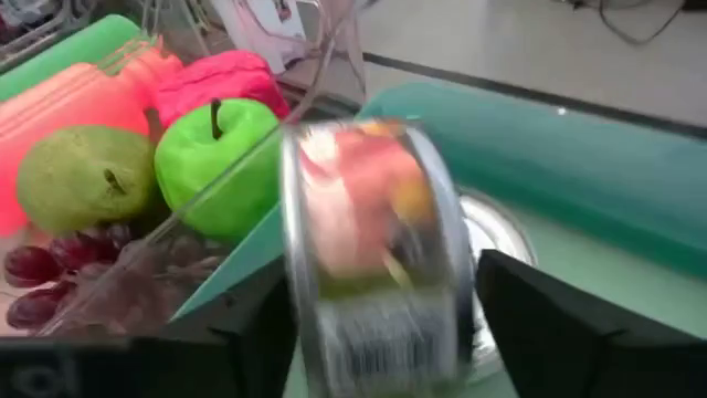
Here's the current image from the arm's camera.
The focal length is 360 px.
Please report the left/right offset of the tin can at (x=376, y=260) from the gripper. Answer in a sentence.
My estimate is 0.006 meters left.
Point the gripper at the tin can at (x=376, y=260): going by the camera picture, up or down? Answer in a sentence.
Camera frame says up.
